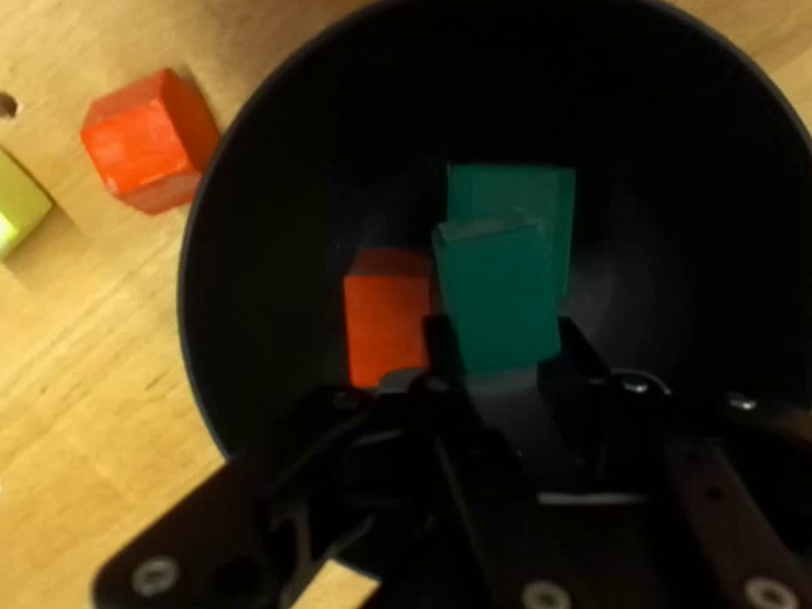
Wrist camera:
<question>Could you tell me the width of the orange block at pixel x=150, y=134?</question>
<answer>1.6 inches.</answer>
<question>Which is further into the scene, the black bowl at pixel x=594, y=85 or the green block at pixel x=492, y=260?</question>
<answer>The black bowl.</answer>
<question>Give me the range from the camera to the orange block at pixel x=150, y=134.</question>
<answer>7.1 inches.</answer>
